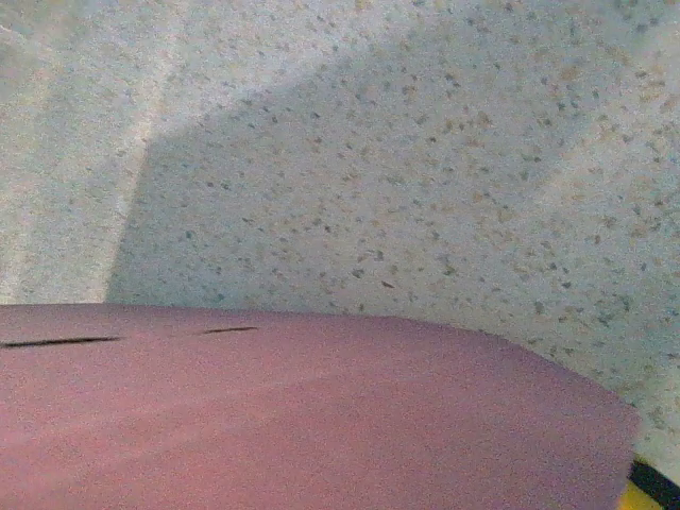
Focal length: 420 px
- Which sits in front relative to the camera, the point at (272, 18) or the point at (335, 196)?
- the point at (335, 196)
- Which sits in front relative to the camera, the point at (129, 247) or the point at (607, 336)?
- the point at (607, 336)
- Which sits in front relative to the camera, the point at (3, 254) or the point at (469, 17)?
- the point at (469, 17)
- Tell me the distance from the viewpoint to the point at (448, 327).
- 0.121 metres
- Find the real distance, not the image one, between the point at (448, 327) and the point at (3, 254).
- 0.377 metres
